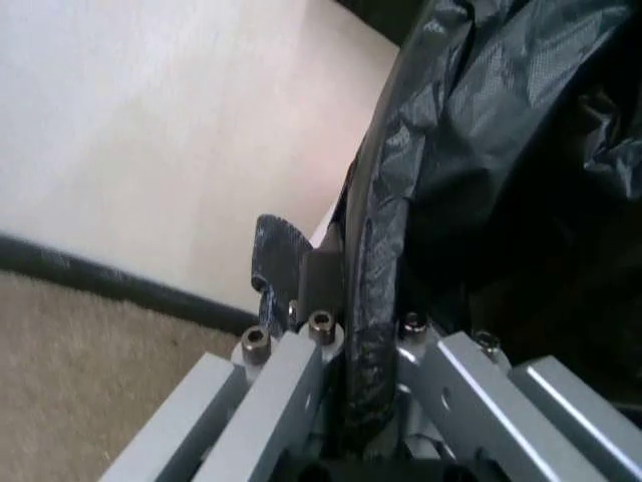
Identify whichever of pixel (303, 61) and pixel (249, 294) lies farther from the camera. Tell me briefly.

In this photo, of pixel (303, 61) and pixel (249, 294), the more distant one is pixel (249, 294).

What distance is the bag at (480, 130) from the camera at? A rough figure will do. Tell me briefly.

The camera sees the bag at (480, 130) at a depth of 11 centimetres.

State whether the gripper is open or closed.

The gripper looks closed on the black rim between its jaws.

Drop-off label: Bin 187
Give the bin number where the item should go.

The item should go to bin 187.

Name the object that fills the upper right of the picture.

Black plastic garbage bag

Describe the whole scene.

A metal gripper reaches up from the bottom of the view and holds a rim covered in black plastic, with the open, dark inside of a lined bin on the right. On the left are a pale, plain wall, a dark baseboard and a tan carpeted floor.

